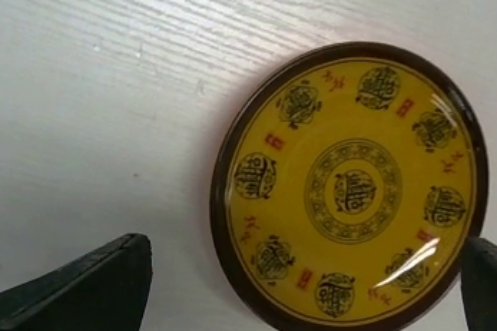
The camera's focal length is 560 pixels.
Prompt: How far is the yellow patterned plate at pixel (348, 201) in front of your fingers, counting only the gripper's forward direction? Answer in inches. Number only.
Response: 3.8

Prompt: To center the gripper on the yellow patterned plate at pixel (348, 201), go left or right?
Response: right

